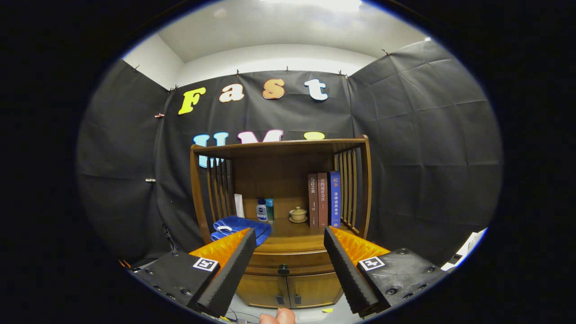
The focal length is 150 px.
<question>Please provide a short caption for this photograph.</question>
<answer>A two-jawed gripper faces a wooden cabinet holding books and small items in front of a black backdrop with colourful letters.</answer>
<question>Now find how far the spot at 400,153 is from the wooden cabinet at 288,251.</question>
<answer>0.908 m</answer>
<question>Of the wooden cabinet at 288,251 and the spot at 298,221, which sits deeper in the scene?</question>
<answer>The spot at 298,221</answer>
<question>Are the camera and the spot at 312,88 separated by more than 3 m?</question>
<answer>No</answer>
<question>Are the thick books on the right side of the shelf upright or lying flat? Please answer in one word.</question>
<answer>Upright</answer>
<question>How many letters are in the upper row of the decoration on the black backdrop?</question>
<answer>Four letters</answer>
